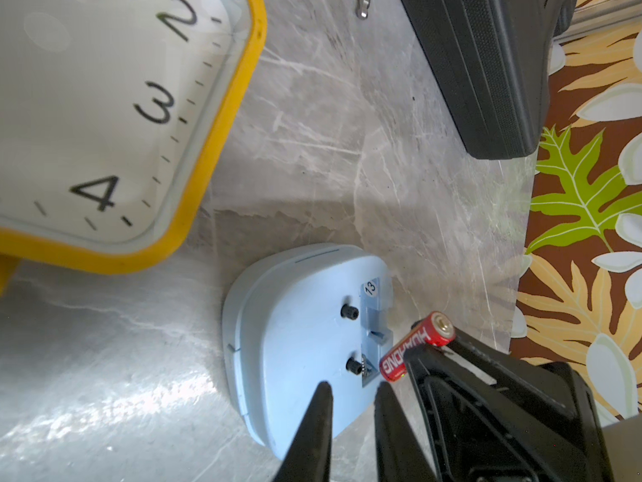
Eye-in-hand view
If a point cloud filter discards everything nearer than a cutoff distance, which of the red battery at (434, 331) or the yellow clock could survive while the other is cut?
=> the red battery
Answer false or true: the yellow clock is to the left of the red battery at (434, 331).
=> true
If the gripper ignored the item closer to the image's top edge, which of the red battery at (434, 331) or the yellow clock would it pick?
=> the red battery
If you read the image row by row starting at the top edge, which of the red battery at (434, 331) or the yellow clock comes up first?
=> the yellow clock
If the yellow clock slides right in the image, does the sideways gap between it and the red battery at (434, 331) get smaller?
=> yes
